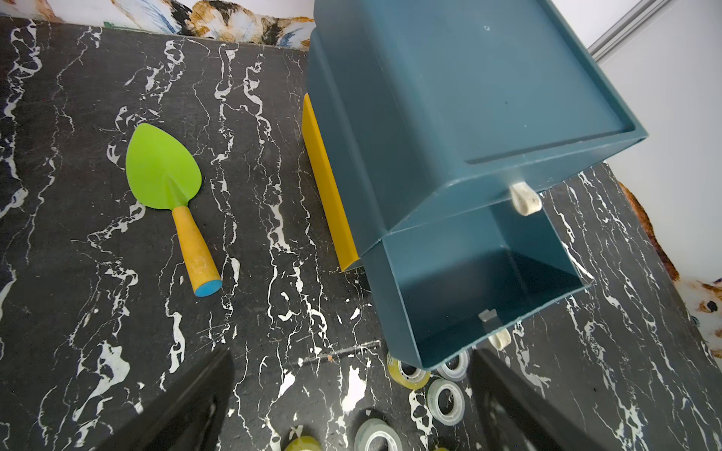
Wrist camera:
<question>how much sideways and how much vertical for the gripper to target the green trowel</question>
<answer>Approximately 8.8 inches to the left and 0.2 inches up.</answer>
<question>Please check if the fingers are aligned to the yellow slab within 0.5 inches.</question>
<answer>no</answer>
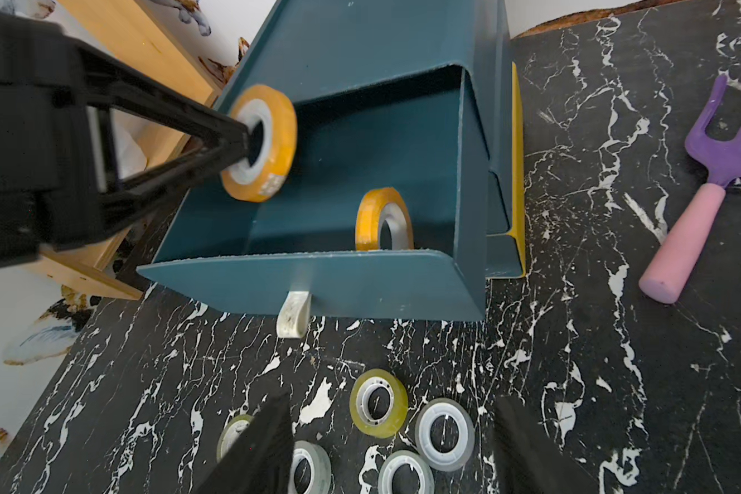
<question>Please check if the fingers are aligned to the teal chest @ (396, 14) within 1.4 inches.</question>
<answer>no</answer>
